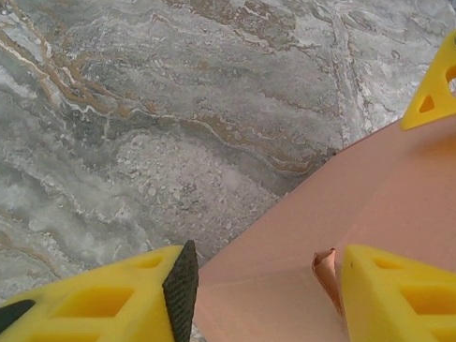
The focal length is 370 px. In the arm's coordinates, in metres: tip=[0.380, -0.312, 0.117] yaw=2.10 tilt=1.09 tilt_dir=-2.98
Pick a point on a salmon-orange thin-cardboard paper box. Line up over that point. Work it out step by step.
Salmon-orange thin-cardboard paper box: pixel (431, 194)
Spot straight below the gripper: (143, 296)
Offset right in the picture ≈ 0.046 m
Offset up in the picture ≈ 0.022 m
Picture right, in the arm's axes = (cos(yaw), sin(yaw)) = (cos(2.10), sin(2.10)) = (-0.505, 0.863)
Picture up, in the arm's axes = (-sin(yaw), cos(yaw)) = (-0.863, -0.505)
Move = offset right * picture right + offset up * picture up = 0.046 * (-0.505, 0.863) + 0.022 * (-0.863, -0.505) = (-0.042, 0.029) m
Goal = tip + move = (0.380, -0.312) + (-0.042, 0.029) = (0.338, -0.283) m
Distance to move = sqrt((-0.042)^2 + 0.029^2) = 0.051 m
Lined up before moving (within 0.02 m)? 0.051 >= 0.02, so no
